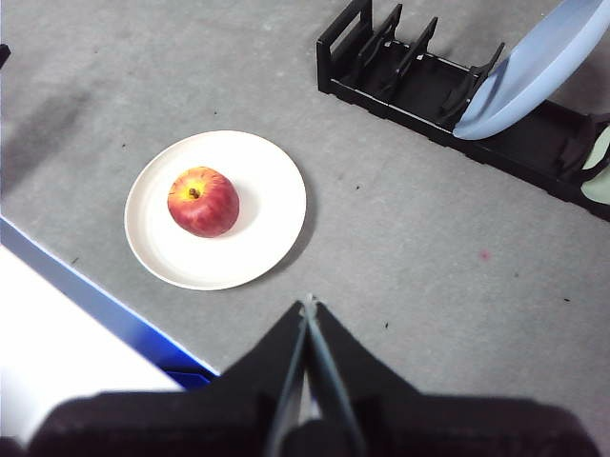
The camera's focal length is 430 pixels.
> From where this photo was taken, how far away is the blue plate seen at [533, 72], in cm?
40.0 centimeters.
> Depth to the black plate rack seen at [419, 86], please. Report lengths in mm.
567 millimeters.
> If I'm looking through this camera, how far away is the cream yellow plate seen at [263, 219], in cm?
49.0 centimeters.
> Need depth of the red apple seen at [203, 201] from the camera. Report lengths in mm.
431 millimeters.
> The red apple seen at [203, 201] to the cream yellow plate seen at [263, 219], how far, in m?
0.082 meters.
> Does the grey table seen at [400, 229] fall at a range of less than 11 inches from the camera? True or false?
False.
